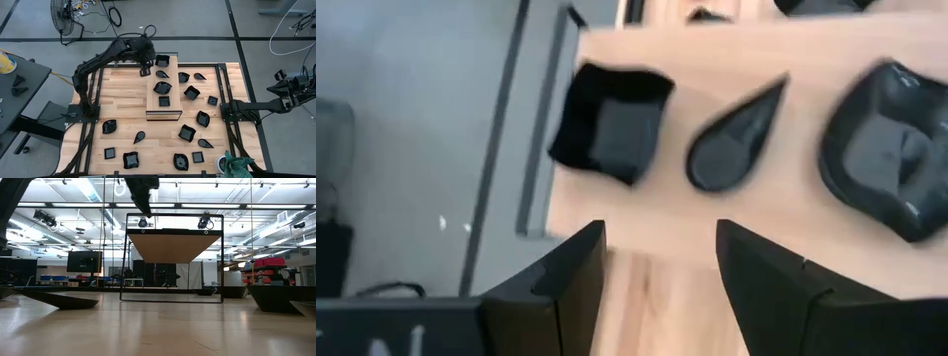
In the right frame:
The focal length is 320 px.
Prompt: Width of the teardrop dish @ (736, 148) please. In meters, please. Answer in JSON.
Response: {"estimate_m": 0.037}

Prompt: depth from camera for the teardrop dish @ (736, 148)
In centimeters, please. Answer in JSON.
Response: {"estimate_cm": 23.2}

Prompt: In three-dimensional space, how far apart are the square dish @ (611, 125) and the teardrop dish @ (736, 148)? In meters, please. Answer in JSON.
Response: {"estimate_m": 0.099}

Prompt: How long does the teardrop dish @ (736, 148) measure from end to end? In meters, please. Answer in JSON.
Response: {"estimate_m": 0.096}

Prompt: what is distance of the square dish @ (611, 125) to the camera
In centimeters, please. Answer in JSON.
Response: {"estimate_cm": 26.2}

